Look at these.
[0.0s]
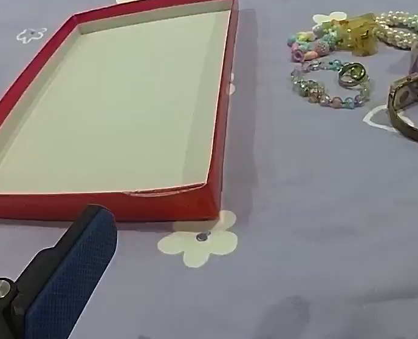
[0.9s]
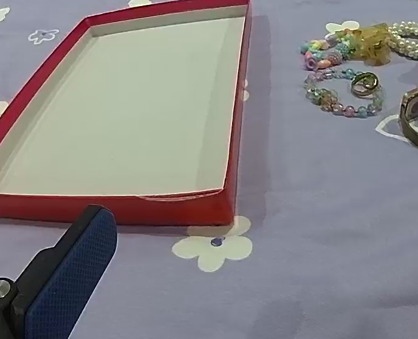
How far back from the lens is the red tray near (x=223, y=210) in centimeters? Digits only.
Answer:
20.0
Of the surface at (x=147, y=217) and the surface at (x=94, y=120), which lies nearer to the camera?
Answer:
surface at (x=147, y=217)
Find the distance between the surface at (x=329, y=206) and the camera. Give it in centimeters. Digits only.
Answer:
20.1
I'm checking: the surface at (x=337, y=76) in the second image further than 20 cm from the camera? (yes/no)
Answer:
yes
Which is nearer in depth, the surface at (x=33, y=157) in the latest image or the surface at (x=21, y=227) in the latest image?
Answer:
surface at (x=21, y=227) in the latest image
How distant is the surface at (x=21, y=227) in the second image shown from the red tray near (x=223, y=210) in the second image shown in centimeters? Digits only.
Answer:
14.2
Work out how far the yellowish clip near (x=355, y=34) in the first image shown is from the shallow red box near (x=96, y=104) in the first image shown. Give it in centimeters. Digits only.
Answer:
23.8
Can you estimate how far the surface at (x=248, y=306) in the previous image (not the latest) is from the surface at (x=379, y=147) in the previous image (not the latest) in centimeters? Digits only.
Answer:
13.3
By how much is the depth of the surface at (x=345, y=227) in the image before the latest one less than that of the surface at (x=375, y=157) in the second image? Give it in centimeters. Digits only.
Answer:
4.4
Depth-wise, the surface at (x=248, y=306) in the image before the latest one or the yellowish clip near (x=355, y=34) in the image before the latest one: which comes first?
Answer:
surface at (x=248, y=306) in the image before the latest one
